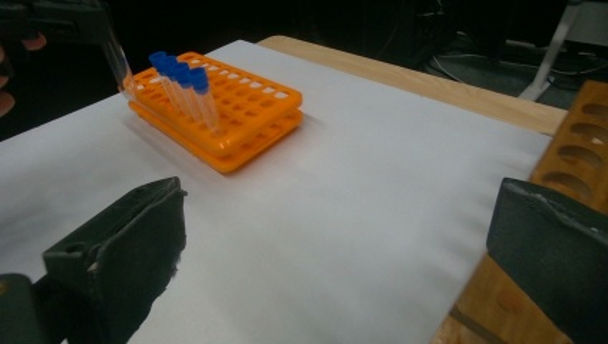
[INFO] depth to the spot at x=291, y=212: 290 millimetres
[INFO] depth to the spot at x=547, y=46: 1718 millimetres
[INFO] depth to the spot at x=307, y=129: 382 millimetres
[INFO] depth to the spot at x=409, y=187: 297 millimetres
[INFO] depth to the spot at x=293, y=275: 244 millimetres
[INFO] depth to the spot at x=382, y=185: 302 millimetres
